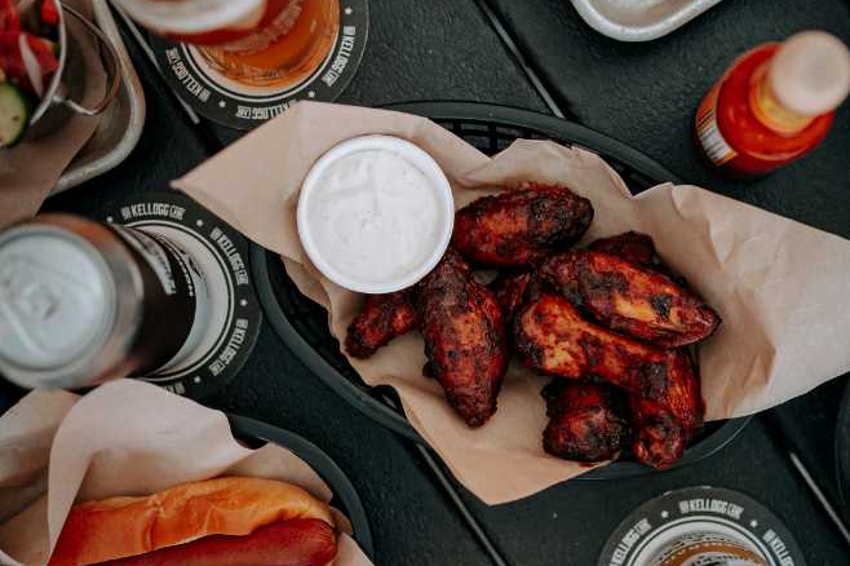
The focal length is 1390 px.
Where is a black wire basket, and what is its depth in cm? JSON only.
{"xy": [483, 137], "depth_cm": 65.6}
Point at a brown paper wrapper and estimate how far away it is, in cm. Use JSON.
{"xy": [690, 228], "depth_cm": 59.9}
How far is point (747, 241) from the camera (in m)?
0.590
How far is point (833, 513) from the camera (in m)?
0.670
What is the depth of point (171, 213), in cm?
66.6
